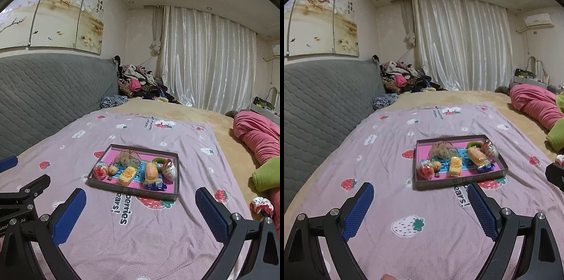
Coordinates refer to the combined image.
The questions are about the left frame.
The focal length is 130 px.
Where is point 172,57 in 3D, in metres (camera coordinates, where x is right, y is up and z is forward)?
(0.618, 1.610, 2.151)

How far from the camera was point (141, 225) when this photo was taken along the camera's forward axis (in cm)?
28.5

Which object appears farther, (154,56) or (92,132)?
(154,56)

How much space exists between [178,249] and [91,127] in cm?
76.6

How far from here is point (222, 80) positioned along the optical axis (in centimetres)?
213.4

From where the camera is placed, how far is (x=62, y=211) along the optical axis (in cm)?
7.0

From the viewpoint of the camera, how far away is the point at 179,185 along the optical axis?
42.5cm

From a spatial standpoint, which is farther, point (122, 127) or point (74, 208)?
point (122, 127)

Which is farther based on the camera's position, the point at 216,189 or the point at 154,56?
the point at 154,56

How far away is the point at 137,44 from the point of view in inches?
90.01

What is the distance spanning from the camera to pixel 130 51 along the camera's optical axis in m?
2.366

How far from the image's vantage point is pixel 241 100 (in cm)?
222.3

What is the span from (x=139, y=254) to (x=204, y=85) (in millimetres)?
2758

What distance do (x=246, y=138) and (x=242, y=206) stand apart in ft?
1.924

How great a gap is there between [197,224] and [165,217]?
0.309 feet

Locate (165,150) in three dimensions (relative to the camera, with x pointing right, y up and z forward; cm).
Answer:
(11.8, -4.7, 59.9)

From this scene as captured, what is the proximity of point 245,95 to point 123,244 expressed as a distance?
3312mm

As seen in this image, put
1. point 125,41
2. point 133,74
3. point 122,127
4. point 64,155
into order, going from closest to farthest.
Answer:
point 64,155 < point 122,127 < point 133,74 < point 125,41

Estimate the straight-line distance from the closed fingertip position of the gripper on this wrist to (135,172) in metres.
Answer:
0.328

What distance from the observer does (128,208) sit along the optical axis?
33.9cm

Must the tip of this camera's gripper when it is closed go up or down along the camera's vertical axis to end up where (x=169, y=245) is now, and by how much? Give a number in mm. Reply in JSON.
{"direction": "down", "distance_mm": 199}

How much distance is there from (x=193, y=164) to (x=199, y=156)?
7.3 cm

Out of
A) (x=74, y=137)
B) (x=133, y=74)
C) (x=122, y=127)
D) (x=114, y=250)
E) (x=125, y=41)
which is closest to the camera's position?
(x=114, y=250)

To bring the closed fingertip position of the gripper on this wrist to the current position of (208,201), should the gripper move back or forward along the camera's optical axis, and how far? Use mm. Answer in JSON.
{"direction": "back", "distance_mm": 42}

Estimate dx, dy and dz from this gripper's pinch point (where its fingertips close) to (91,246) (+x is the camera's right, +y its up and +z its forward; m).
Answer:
(-0.119, -0.196, 0.092)

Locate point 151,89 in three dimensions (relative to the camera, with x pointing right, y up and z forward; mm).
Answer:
(176, 779, 1913)

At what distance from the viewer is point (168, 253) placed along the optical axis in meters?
0.212
